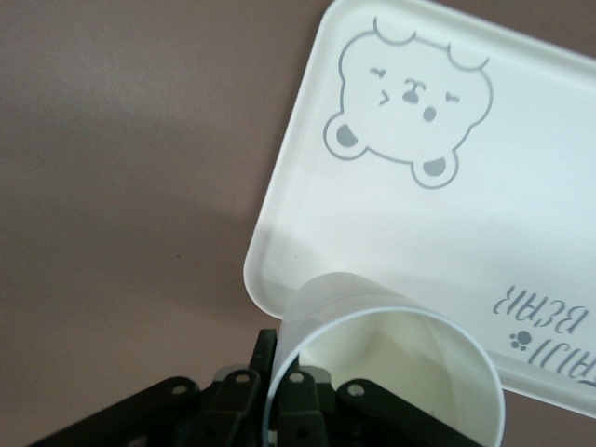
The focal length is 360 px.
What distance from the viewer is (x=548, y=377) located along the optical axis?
0.880ft

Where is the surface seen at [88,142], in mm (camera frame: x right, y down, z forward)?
(-146, -59, 246)

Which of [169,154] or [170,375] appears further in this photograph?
[170,375]

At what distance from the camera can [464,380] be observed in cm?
14.2

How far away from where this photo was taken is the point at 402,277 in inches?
10.03

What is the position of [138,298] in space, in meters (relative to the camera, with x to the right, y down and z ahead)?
(-0.119, 0.052, 0.264)

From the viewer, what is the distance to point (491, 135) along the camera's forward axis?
238 mm

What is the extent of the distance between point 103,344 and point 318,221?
0.187m

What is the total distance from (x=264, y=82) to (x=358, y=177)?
3.47 inches

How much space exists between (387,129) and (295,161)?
0.064 m

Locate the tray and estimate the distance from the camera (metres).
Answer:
(521, 223), 0.248 metres

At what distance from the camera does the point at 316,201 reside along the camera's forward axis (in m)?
0.247

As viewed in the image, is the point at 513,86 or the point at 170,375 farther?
the point at 170,375

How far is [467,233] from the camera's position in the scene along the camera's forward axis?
0.818 ft

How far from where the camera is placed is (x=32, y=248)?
0.849 ft

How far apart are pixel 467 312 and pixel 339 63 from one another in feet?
0.637

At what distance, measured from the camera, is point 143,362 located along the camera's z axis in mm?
272
